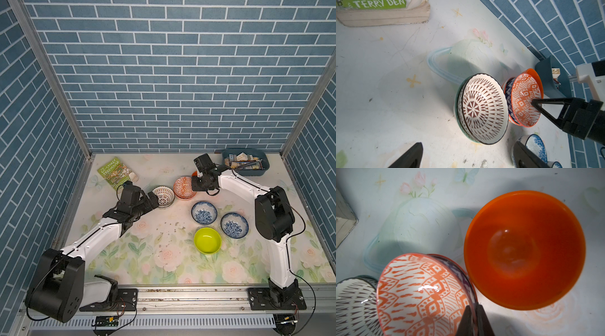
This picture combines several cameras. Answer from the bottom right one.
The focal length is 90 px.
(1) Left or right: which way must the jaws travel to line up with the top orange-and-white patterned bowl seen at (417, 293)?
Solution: Left.
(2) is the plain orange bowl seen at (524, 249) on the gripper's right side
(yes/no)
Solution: Yes.
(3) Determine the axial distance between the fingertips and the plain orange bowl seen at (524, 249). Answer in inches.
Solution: 2.5 in.
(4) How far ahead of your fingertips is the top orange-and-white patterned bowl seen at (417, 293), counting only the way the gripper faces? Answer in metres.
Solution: 0.034 m.
